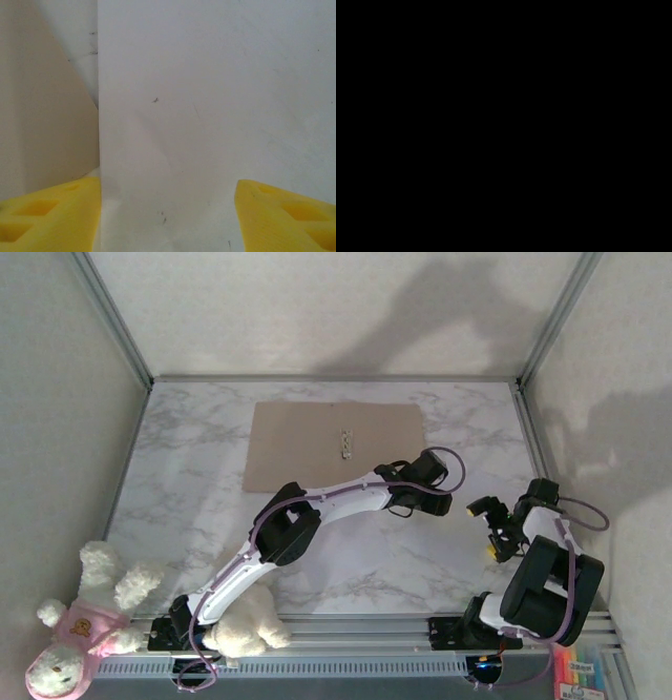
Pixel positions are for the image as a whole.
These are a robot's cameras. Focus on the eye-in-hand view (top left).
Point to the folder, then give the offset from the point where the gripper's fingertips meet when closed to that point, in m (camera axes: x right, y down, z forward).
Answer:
(37, 105), offset (-0.054, -0.038, -0.012)

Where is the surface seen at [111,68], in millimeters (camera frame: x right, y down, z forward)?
(-26, -26, 95)

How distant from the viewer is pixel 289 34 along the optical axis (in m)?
0.14

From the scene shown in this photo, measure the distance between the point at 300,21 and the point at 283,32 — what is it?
0.065 ft

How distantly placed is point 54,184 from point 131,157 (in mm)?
34

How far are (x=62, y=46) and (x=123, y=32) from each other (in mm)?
28

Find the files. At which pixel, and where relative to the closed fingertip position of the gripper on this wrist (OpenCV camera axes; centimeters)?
(210,105), offset (2.3, -4.1, 1.8)

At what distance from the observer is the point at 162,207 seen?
10.2 centimetres

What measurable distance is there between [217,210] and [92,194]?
0.07m

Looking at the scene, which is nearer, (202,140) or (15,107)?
(15,107)

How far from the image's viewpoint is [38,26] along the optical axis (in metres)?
0.08

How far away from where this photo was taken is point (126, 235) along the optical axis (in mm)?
96

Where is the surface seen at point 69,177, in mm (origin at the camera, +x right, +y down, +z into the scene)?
(-42, 22, 87)

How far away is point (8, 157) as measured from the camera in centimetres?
8.0

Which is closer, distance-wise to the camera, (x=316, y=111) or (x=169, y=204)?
(x=169, y=204)

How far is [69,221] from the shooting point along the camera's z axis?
6.6 cm

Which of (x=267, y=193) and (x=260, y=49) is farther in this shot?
(x=260, y=49)

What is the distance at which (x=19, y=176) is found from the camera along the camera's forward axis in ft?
0.27

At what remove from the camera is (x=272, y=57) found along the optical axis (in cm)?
13.0
